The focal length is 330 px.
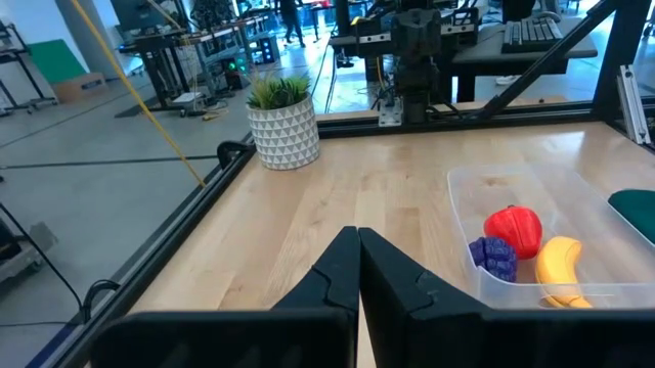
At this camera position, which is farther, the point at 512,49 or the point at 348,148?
the point at 512,49

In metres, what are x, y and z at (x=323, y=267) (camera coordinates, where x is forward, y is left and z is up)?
(0.077, 0.001, -0.019)

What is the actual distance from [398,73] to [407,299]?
666 millimetres

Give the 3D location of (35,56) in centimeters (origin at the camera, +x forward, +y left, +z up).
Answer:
(475.1, 426.7, 188.8)

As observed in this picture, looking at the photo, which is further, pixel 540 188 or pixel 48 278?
pixel 48 278

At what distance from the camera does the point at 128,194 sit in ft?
8.278

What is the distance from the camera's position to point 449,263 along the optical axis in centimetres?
39.1

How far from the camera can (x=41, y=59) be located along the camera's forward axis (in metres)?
4.813

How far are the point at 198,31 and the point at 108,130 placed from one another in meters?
1.665

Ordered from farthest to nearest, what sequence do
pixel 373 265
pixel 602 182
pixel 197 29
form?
pixel 197 29 → pixel 602 182 → pixel 373 265

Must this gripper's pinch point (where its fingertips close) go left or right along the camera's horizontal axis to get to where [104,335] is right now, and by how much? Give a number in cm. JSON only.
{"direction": "left", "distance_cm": 3.5}

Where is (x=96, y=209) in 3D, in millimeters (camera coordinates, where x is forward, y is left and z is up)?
(2399, 1706, -161)

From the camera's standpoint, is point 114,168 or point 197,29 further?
point 197,29

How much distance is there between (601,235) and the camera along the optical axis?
1.290 ft

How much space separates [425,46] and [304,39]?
5.148 m

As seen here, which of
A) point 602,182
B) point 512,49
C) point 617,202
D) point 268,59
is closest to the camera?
point 617,202

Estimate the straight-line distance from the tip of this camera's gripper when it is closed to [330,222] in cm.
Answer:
38.4

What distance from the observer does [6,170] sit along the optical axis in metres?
3.332

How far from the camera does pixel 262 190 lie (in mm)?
596

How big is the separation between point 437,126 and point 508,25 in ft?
2.469

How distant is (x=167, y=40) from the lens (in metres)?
3.733

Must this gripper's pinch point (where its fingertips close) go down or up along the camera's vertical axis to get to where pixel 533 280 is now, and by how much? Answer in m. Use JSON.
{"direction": "down", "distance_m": 0.081}

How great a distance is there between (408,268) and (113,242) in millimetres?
2372

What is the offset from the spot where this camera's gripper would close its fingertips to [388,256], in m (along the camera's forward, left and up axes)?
(-0.026, -0.005, 0.002)

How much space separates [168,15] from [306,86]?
12.747ft

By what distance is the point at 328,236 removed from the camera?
46.4 cm

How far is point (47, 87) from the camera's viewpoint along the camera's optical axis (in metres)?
5.084
